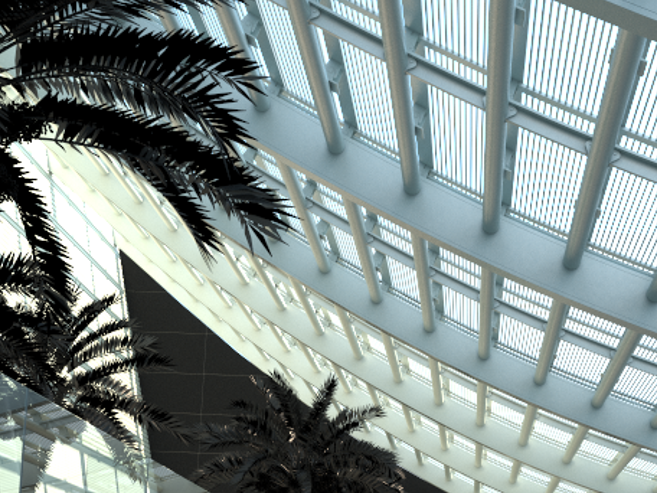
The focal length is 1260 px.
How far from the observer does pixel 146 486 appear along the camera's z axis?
1020cm

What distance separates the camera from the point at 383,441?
37745mm

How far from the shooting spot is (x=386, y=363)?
2602 cm

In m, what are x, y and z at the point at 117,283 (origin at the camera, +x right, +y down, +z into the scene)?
(-6.46, 1.16, 39.68)

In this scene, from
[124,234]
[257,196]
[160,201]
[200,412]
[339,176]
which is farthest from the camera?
[200,412]

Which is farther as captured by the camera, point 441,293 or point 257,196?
point 441,293

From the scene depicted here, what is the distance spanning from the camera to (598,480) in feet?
81.4

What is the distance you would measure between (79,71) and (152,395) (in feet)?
103

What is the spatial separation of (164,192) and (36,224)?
1.22 meters

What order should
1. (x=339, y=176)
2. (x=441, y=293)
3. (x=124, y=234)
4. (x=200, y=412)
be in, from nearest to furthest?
(x=339, y=176)
(x=441, y=293)
(x=124, y=234)
(x=200, y=412)

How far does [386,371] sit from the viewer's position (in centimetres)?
2598

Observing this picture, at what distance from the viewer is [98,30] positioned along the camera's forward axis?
338 inches

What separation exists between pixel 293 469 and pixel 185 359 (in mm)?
13756

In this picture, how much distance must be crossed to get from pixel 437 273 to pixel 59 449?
378 inches

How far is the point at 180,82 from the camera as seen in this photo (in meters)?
8.29

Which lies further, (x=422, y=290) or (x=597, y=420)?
(x=597, y=420)

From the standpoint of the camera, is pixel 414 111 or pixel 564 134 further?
pixel 414 111

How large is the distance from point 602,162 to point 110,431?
10.8m

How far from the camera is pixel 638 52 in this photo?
900 centimetres

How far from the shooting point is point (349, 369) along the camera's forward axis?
26081mm

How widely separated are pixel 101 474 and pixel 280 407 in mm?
18645

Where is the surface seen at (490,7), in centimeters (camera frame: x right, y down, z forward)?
(115, -163, 943)

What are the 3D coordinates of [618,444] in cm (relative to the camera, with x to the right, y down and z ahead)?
(518, 344, 2213)
